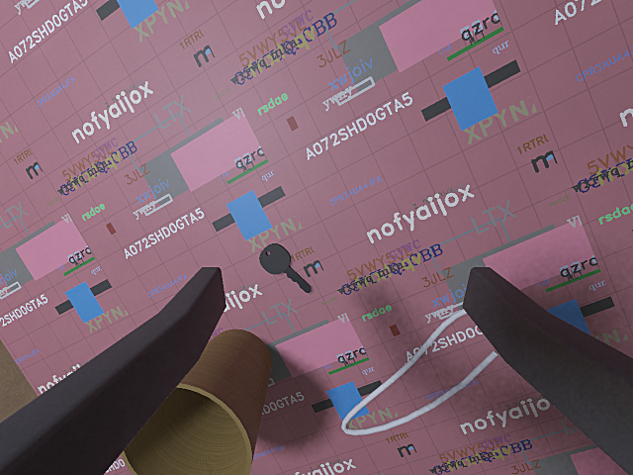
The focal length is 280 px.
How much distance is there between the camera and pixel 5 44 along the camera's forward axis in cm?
23.6

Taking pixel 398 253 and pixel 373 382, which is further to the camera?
pixel 373 382

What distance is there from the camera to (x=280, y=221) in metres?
0.233

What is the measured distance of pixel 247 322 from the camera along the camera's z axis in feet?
0.828

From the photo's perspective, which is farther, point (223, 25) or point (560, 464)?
point (560, 464)

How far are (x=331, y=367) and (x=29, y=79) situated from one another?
35.8 centimetres

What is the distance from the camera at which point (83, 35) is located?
22.7 centimetres

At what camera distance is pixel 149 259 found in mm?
254

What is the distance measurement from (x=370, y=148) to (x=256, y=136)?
9.0cm

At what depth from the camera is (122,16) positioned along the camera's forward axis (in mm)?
221

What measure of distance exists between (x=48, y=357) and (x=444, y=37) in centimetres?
45.6

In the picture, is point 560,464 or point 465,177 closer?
point 465,177

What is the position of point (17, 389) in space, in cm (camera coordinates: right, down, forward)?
(-52.5, 26.7, 49.4)

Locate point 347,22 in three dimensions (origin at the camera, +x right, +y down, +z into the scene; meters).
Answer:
(0.022, -0.155, 0.202)

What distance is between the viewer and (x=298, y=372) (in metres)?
0.255

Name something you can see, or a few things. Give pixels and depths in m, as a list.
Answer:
- key [281,264]: 0.236 m
- cup [200,422]: 0.226 m

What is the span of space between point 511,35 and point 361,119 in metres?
0.112

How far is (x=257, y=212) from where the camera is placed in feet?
0.768
